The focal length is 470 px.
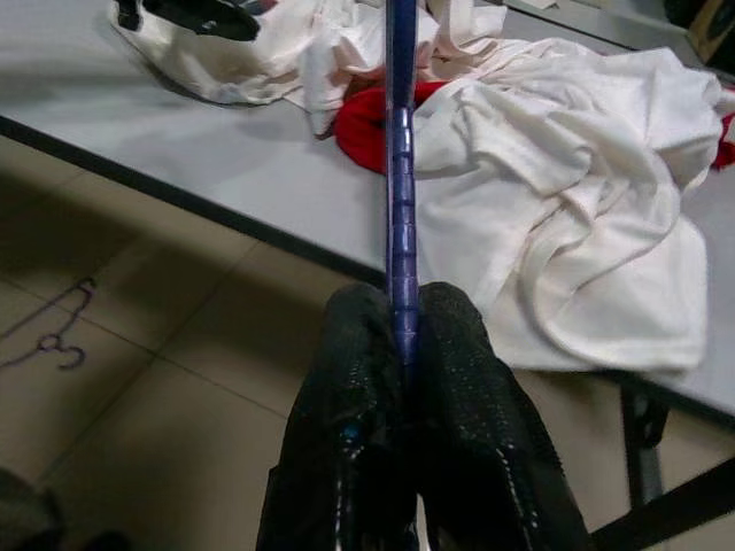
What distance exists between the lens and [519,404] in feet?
0.205

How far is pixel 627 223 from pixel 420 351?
23.4 centimetres

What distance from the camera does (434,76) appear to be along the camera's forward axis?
0.401 metres

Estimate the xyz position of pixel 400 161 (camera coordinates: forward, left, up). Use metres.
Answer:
(0.108, -0.007, 0.026)

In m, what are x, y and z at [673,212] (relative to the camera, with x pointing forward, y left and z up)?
(0.270, -0.180, 0.034)

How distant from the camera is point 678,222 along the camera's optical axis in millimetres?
277

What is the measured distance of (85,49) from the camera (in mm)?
375

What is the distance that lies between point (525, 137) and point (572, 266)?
8.2cm

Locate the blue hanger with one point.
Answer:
(400, 148)

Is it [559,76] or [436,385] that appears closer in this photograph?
[436,385]

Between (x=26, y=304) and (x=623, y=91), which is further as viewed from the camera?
(x=26, y=304)

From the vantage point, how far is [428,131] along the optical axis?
0.982ft

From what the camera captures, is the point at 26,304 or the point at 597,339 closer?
the point at 597,339

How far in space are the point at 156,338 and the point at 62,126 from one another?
799 millimetres

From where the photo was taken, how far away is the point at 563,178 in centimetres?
26.1

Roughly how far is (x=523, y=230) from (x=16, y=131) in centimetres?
32.5

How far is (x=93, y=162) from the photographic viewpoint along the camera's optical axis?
29.1 centimetres

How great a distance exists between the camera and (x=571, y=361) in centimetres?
25.2
